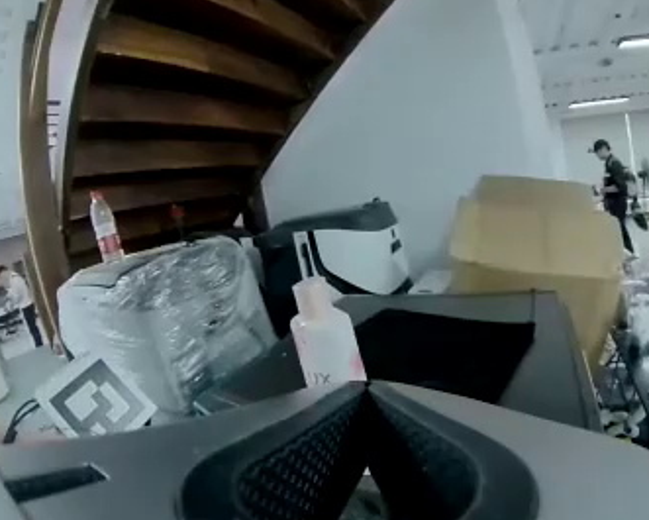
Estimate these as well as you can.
1. At what distance from the camera does the surface at column 391, row 212 appear?
(A) 1413 mm (B) 2604 mm (C) 767 mm
(A)
2. Please compute the straight-line distance between the surface at column 426, row 267 and the surface at column 391, row 212.
(A) 417 mm (B) 722 mm (C) 1251 mm
(A)
3. From the camera's point of view, how much farther is the surface at column 426, row 267 than the surface at column 132, row 16?
(A) 427 mm (B) 839 mm
(B)
4. Checking: how far is the surface at column 261, row 326 from my camera right now?
(A) 1003 mm (B) 490 mm
(A)
5. Depth of the surface at column 210, row 316 from the viewer?
(A) 1797 mm (B) 385 mm (C) 178 mm (D) 832 mm
(D)
